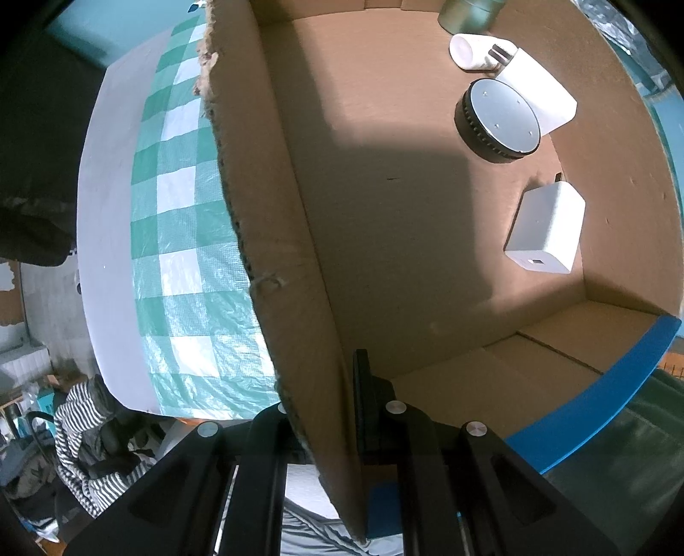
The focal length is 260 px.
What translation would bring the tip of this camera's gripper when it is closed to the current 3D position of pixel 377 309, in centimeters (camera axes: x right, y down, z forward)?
(2.4, -2.1, 3.3)

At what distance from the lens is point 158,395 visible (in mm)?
191

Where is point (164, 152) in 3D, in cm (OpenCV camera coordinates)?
(-15.5, -12.0, 17.1)

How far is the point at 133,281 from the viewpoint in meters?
0.182

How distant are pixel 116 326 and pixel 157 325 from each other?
62 mm

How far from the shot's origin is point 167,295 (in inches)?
7.22

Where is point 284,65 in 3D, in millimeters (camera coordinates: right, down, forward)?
(-42, -166, 141)

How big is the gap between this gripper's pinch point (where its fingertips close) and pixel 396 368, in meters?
0.054

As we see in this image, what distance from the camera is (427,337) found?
0.534ft

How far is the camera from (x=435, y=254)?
16.0cm

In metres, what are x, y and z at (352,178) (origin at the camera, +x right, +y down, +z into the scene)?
(0.008, -0.068, 0.155)

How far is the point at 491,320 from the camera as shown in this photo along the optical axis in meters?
0.162

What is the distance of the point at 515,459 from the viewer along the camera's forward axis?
4.7 centimetres

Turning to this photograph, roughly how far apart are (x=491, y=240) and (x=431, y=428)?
14.4 cm

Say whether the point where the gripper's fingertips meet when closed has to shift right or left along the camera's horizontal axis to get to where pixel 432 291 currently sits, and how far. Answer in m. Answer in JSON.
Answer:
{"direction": "right", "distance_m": 0.060}

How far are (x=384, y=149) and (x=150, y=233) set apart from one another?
0.646 ft

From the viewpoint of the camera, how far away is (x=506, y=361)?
13.5 centimetres

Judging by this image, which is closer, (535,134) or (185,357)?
(535,134)

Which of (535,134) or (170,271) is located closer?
(535,134)

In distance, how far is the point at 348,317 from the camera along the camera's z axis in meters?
0.164

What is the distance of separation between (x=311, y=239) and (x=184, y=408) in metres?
0.191

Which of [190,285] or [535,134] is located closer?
[535,134]

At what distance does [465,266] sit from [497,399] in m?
0.089

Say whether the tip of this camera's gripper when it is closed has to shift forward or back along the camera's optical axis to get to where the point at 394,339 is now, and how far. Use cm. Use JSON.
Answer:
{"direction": "forward", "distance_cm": 3.3}

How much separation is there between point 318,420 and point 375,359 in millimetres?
104
